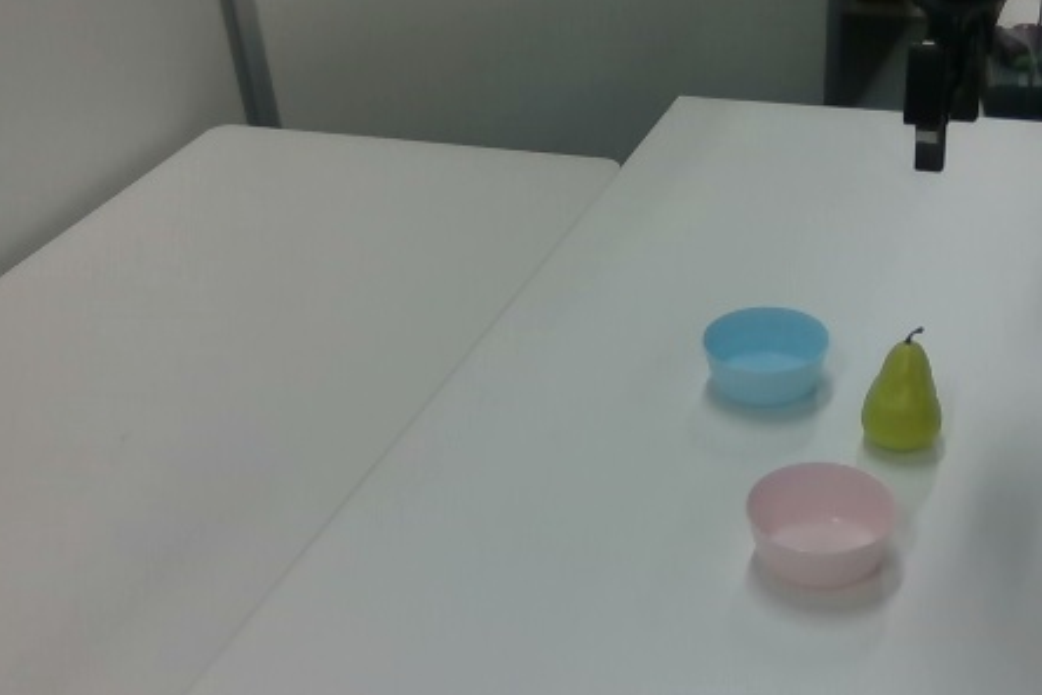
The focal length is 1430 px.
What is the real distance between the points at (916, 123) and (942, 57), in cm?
5.0
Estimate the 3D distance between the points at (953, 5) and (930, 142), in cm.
9.7
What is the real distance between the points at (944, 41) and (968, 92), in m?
0.11
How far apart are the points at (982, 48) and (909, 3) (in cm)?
7.9
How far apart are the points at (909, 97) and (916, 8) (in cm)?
6.4
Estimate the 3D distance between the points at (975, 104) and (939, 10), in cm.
13.1
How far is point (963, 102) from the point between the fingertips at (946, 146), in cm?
4.8
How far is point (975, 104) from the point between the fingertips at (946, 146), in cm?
4.8
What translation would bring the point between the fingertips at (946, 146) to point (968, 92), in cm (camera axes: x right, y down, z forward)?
2.0, -4.5, 1.3
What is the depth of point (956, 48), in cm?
102.7
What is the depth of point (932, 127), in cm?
102.6
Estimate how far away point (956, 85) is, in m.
1.04
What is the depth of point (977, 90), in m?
1.12
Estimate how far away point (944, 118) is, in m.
1.04
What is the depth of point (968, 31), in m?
1.05
